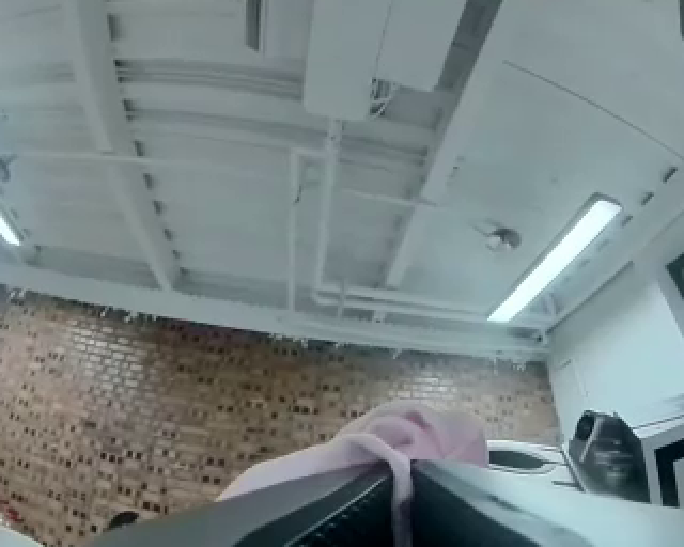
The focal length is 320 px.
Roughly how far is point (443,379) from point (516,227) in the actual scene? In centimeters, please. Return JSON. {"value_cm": 133.7}
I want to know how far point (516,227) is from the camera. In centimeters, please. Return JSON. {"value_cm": 193.1}
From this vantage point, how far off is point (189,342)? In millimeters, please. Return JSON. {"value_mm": 2395}
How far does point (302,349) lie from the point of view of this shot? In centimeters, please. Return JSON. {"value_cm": 246.9}
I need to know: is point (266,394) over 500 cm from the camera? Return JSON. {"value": false}
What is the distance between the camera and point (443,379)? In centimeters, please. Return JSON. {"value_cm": 242.9}
